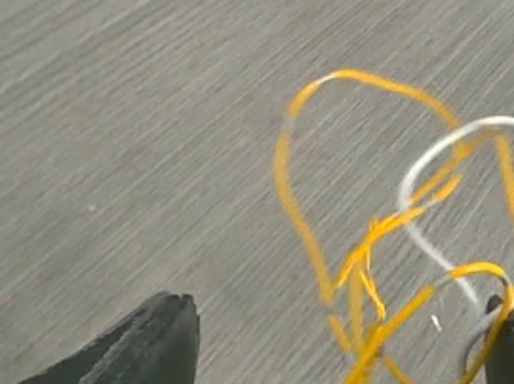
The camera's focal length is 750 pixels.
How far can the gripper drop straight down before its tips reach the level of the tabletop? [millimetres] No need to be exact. 136 millimeters.
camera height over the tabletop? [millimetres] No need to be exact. 257 millimeters.
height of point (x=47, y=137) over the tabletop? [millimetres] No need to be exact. 0 millimeters.
